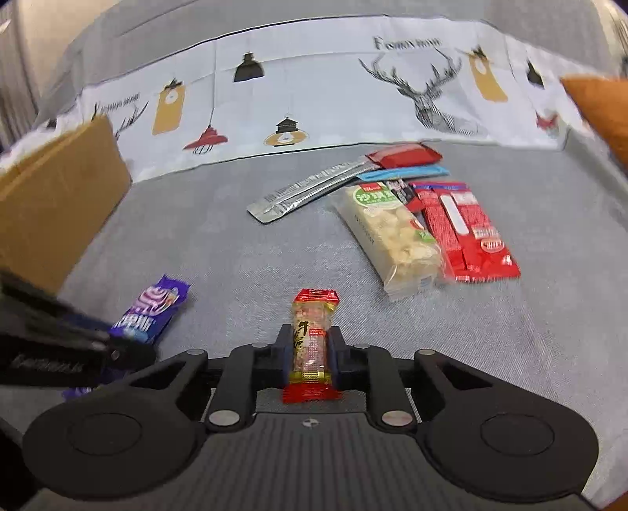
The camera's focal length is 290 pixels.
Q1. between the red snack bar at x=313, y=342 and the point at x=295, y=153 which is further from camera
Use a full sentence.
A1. Out of the red snack bar at x=313, y=342 and the point at x=295, y=153, the one further from the camera is the point at x=295, y=153.

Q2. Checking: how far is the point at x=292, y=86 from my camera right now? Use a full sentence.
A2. The estimated depth of the point at x=292, y=86 from the camera is 17.0 in.

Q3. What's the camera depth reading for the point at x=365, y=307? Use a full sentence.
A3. The camera is separated from the point at x=365, y=307 by 7.2 in.

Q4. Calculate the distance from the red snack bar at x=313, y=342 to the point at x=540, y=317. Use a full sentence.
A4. A straight line from the red snack bar at x=313, y=342 to the point at x=540, y=317 would be 6.2 in long.

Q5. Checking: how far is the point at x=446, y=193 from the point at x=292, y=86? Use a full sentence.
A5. The direct distance between the point at x=446, y=193 and the point at x=292, y=86 works out to 13.1 in.

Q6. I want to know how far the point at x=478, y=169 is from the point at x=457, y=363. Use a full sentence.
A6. The Euclidean distance from the point at x=478, y=169 to the point at x=457, y=363 measures 12.1 in.

